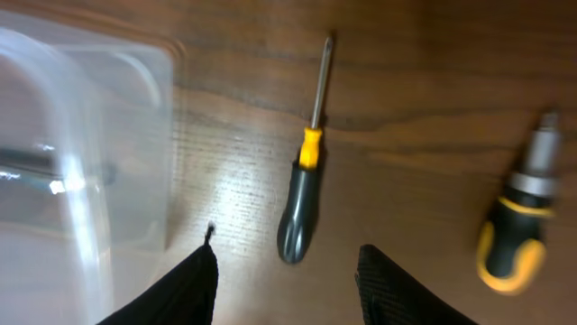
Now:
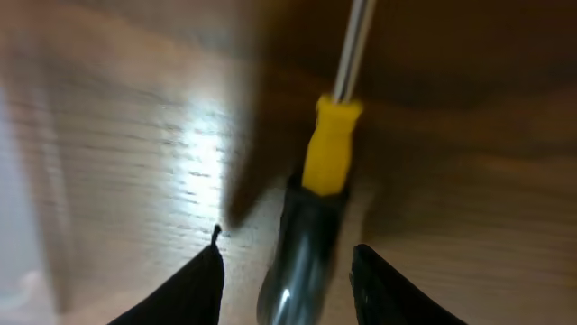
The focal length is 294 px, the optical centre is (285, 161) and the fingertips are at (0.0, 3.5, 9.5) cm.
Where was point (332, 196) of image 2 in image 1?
[312, 169]
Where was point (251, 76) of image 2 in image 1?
[277, 117]
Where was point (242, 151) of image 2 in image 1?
[272, 151]
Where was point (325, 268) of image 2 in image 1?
[313, 203]
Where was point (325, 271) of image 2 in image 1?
[314, 205]
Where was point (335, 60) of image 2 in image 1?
[312, 110]
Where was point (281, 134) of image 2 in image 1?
[290, 142]
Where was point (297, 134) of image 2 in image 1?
[297, 143]
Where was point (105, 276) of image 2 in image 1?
[193, 224]
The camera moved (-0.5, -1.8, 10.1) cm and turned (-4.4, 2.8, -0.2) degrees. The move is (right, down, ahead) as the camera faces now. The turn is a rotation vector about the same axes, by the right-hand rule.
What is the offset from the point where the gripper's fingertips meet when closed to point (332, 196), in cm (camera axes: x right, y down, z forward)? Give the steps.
Match in image 1: (312, 169)
Lens distortion: small
Corrected for the turn = (312, 169) rotated by (4.4, -2.8, 0.2) degrees = (298, 146)
Parallax in y = 146 - 196 = -50 px
Pixels from centre = 146 - 161 = -15 px
Depth = (focal length * move down - pixels from centre * move ahead) / parallax = (294 * (-1.8) - (-15) * 10.1) / (-50) = (-529.2 - (-151.5)) / (-50) = -377.7 / (-50) = 7.6 cm
Right of the camera = (x - centre x) * depth / focal length = (332 - 285) * 7.6 / 294 = 1.2 cm
Down from the camera = (y - centre y) * depth / focal length = (196 - 161) * 7.6 / 294 = 0.9 cm
From the fingertips = (right, down, depth) - fingertips = (1.2, 0.9, 7.6) - (0.0, 3.5, 9.5) = (1.2, -2.6, -1.9) cm
Would the fingertips close on that exact spot? no
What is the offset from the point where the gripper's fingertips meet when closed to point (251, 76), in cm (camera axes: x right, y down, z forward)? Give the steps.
Match in image 1: (277, 117)
Lens distortion: small, but the shift is too small to rely on once the turn is undone
Estimated depth ~ 7.8 cm
Right of the camera = (x - centre x) * depth / focal length = (251 - 285) * 7.8 / 294 = -0.9 cm
Down from the camera = (y - centre y) * depth / focal length = (76 - 161) * 7.8 / 294 = -2.3 cm
From the fingertips = (right, down, depth) - fingertips = (-0.9, -2.3, 7.8) - (0.0, 3.5, 9.5) = (-0.9, -5.8, -1.7) cm
Would the fingertips close on that exact spot? no
